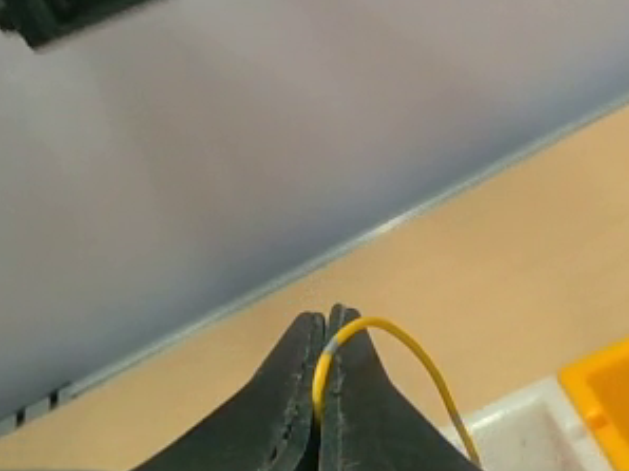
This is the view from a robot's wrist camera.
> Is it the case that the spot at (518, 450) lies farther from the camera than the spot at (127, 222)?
No.
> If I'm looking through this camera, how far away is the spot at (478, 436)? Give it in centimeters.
Approx. 37 centimetres.
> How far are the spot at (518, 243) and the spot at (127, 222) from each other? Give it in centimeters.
Approx. 28 centimetres.
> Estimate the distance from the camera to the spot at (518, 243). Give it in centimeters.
Approx. 56 centimetres.
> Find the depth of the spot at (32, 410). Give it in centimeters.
Approx. 66 centimetres.
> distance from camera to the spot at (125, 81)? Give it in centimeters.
Approx. 56 centimetres.
